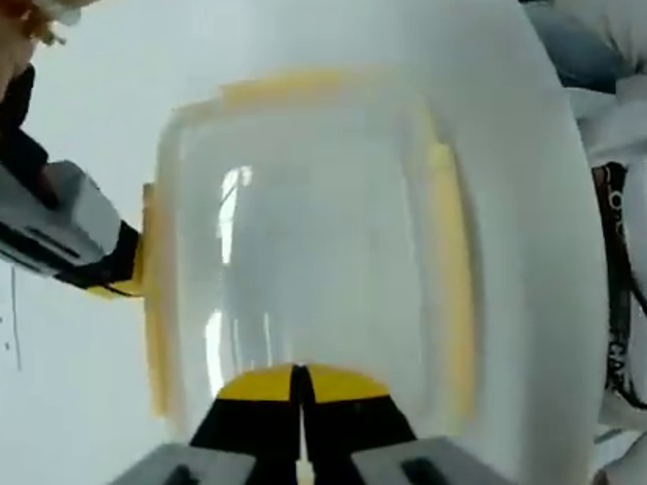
The spot at 375,232 lies at roughly 8.3 inches from the camera.
The distance between the lens and the spot at 63,308 is 9.5 inches.
Comparing how far the spot at 218,380 and the spot at 115,77 are from the camera, the nearer is the spot at 218,380.
Along the camera's viewing axis, the spot at 91,299 is 9.3 inches out.
From the viewpoint of this photo, the spot at 406,11 is 8.8 inches away.
From the lens, the spot at 260,30 is about 9.5 inches away.
The actual distance between the spot at 260,30 and the spot at 406,11 is close to 5.0 inches.
